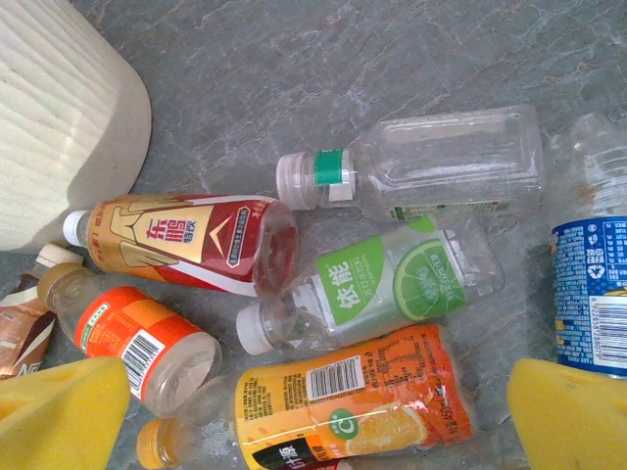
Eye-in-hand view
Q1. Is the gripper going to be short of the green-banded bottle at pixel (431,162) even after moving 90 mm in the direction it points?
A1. Yes

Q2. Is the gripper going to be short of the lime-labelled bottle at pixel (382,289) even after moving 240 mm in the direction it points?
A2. No

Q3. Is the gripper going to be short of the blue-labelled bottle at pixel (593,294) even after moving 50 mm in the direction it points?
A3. Yes

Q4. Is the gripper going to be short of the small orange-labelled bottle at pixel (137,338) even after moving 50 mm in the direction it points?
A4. Yes

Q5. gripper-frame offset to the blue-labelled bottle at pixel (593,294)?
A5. 135 mm to the right, 37 mm down, 86 mm forward

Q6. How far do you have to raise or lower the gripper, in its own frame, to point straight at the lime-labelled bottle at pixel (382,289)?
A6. 50 mm down

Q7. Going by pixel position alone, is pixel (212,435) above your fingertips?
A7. No

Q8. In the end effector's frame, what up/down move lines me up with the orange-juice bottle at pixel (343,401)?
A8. 97 mm down

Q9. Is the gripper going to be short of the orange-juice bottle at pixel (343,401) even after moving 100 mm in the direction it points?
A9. No

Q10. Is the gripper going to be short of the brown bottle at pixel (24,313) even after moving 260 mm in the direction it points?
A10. No

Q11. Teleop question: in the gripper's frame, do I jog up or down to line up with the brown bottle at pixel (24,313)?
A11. Down

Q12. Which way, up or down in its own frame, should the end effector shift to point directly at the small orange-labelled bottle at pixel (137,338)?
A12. Down

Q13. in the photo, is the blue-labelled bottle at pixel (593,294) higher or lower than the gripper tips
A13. Higher

